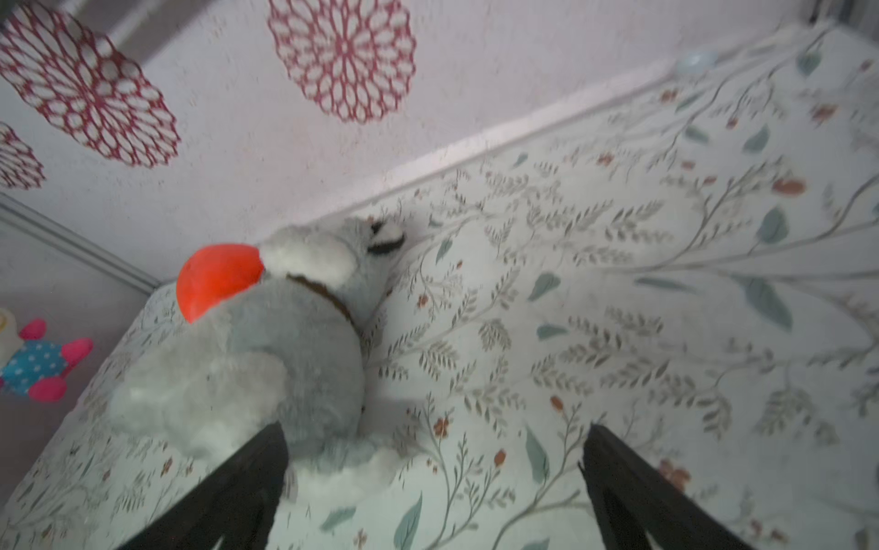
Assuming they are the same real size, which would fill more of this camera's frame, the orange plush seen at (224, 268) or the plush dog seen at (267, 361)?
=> the plush dog
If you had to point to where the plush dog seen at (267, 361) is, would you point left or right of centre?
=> left
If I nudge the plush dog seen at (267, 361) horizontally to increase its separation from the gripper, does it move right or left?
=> left
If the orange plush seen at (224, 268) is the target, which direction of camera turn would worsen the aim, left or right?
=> right
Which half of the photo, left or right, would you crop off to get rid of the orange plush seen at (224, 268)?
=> left
